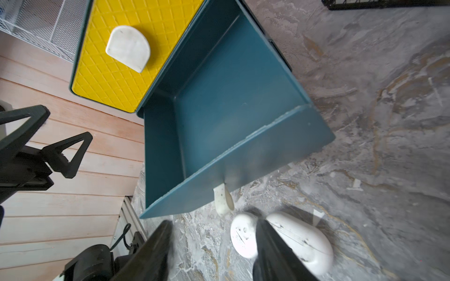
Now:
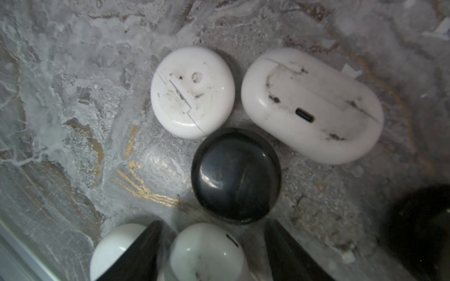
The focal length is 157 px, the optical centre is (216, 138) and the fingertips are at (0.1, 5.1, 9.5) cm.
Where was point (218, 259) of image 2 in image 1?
out of view
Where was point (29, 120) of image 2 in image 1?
[189, 247]
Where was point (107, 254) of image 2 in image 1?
out of view
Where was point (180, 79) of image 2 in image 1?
[239, 230]
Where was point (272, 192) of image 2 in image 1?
out of view
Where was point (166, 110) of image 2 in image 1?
[237, 244]
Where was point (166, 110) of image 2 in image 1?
[237, 245]
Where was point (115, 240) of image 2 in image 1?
out of view
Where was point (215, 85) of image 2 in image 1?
[252, 232]
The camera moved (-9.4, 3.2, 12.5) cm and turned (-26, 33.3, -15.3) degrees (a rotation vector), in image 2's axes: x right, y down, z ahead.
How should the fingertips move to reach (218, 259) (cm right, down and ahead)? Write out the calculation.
In image 1: out of view, so can't triangulate
Depth ≈ 7.5 cm
Right of the camera ≈ 0.1 cm
Down from the camera ≈ 5.4 cm
From the fingertips = (right, down, depth) - fingertips = (0.1, 5.4, 7.5) - (0.1, 5.1, 9.5) = (0.0, 0.3, -2.0) cm
Between the fingers? yes
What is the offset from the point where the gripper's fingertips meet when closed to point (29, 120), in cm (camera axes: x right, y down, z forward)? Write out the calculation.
In image 1: (189, 247)
Lens distortion: small, but non-square pixels can throw off triangulation
Depth ≈ 13.2 cm
Right of the camera = (x - centre x) * depth / focal length = (29 - 216) * 13.2 / 157 = -15.7 cm
Down from the camera = (y - centre y) * depth / focal length = (120 - 138) * 13.2 / 157 = -1.5 cm
From the fingertips = (right, down, depth) - fingertips = (-15.7, -1.5, 13.2) - (0.1, 5.1, 9.5) = (-15.8, -6.6, 3.7) cm
Between the fingers? no
